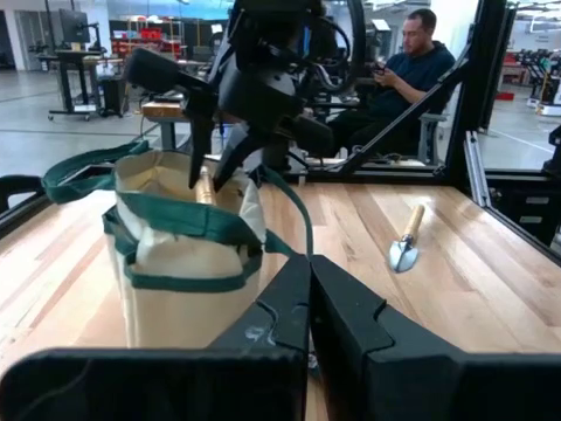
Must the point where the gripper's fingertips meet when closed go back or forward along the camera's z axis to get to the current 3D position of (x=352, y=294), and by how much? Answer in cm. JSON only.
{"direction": "back", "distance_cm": 3.1}

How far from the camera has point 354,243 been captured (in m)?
0.540

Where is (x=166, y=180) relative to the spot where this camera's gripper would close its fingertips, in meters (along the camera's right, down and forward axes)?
(-0.116, -0.048, 0.246)

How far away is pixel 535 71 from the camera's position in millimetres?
3772

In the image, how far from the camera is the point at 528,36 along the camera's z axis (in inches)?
147.79

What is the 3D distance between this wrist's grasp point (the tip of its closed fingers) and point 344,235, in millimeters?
461

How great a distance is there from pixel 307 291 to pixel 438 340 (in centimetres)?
2.8

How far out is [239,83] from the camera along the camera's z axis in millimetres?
268

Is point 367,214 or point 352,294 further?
point 367,214

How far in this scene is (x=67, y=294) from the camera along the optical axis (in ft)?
1.324

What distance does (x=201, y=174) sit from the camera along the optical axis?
362mm

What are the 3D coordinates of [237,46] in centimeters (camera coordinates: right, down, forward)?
(-3.4, -13.1, 30.1)

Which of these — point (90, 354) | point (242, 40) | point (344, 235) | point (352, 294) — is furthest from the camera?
point (344, 235)

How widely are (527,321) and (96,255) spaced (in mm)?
507

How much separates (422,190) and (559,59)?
400.7cm

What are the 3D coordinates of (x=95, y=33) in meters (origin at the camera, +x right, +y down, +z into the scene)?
(-1.948, -1.860, 3.933)

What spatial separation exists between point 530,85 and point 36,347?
463.4 centimetres

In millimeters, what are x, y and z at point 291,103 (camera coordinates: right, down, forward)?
(8, -79, 281)

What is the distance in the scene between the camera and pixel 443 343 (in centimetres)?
6.1

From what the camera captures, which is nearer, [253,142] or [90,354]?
[90,354]

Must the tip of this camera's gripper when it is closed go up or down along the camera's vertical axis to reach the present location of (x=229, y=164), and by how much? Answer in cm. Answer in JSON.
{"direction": "up", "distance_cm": 6.3}

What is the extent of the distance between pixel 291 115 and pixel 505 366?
0.880 ft

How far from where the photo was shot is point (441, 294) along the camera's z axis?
43.5 cm

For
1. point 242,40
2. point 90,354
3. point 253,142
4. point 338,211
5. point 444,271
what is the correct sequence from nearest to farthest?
1. point 90,354
2. point 242,40
3. point 253,142
4. point 444,271
5. point 338,211

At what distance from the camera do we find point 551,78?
12.148 ft

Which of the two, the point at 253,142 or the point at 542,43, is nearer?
the point at 253,142

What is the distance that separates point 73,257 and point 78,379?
50.2 centimetres
